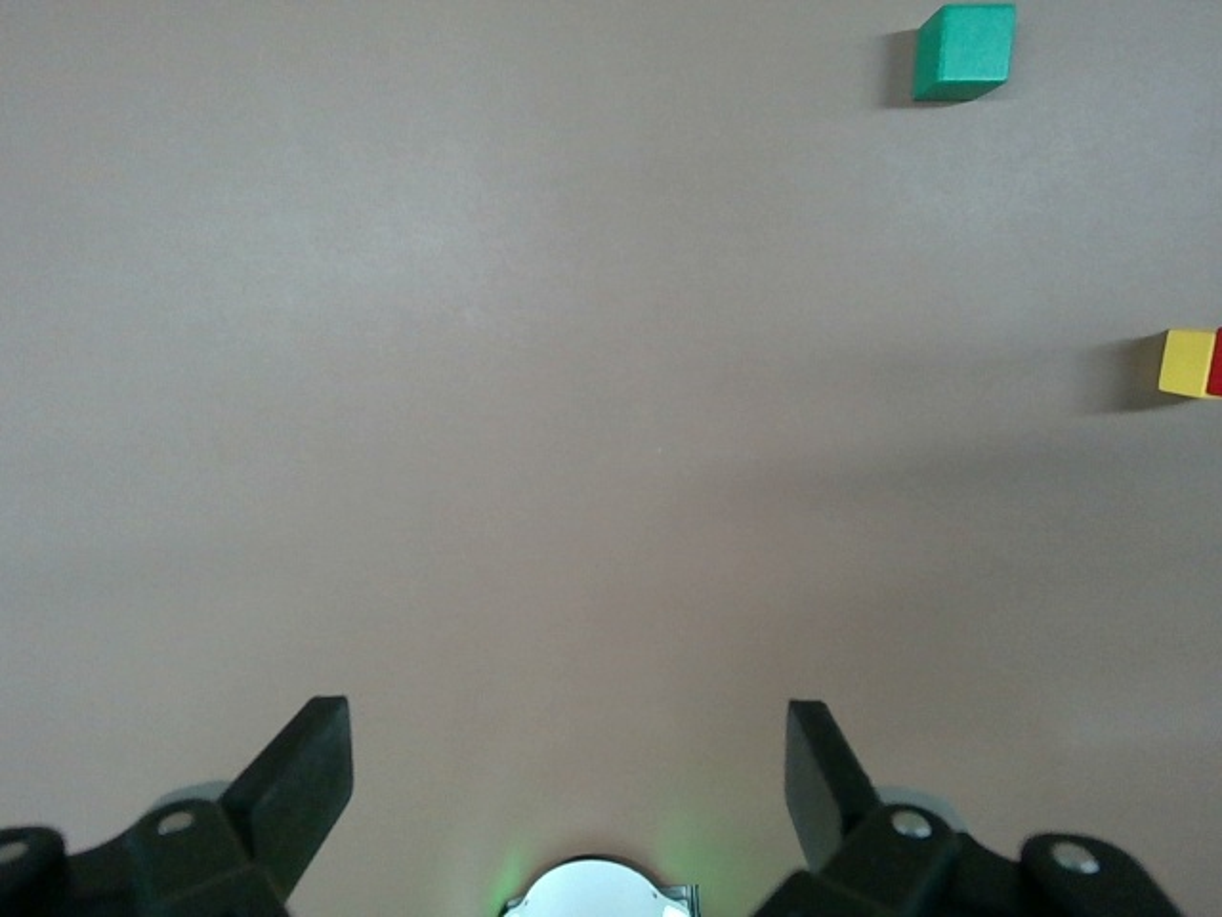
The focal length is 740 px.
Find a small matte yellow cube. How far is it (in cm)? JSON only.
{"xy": [1190, 348], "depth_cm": 57.5}
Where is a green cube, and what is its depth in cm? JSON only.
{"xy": [965, 42], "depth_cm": 50.7}
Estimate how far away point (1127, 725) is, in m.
0.673
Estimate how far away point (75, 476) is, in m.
0.652
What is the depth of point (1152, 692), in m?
0.665
